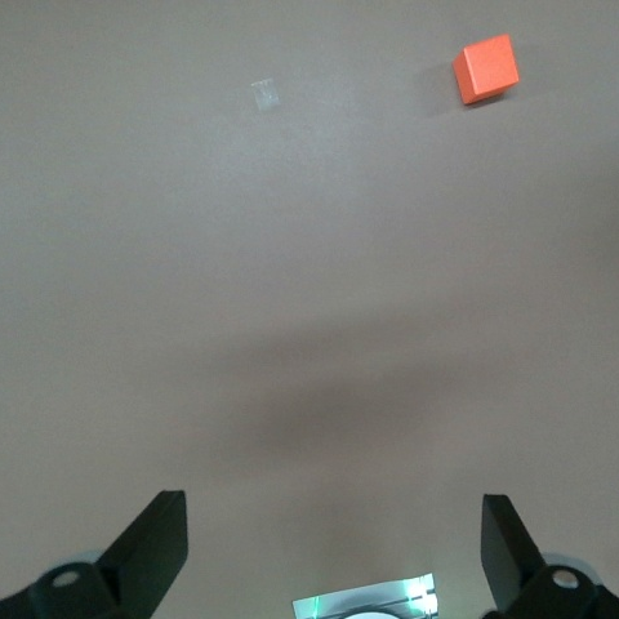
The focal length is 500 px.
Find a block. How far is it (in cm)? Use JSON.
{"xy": [485, 67], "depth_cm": 52.1}
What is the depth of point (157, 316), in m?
0.583
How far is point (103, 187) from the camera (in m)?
0.549
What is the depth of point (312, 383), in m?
0.616
